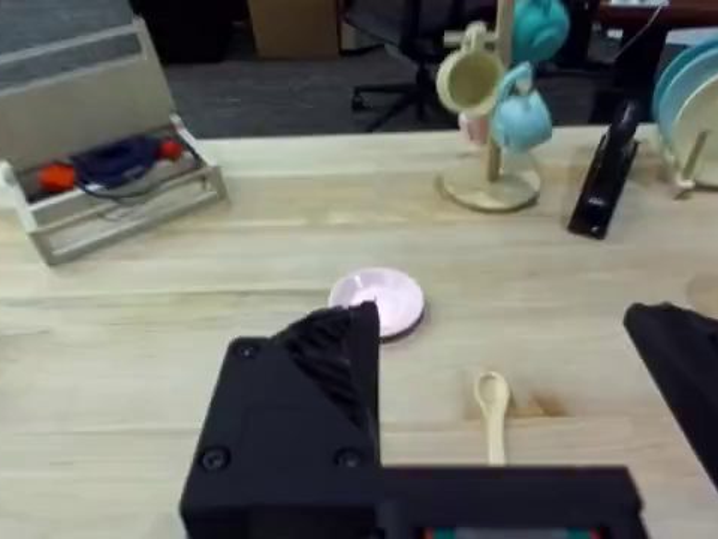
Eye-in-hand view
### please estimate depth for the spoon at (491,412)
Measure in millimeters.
377mm.

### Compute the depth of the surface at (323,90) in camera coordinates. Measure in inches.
107.6in.

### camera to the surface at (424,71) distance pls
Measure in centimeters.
234.6cm.

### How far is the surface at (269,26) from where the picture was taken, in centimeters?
298.1cm.

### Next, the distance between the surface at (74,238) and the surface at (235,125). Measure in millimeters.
2095mm.

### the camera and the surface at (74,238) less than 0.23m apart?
No.

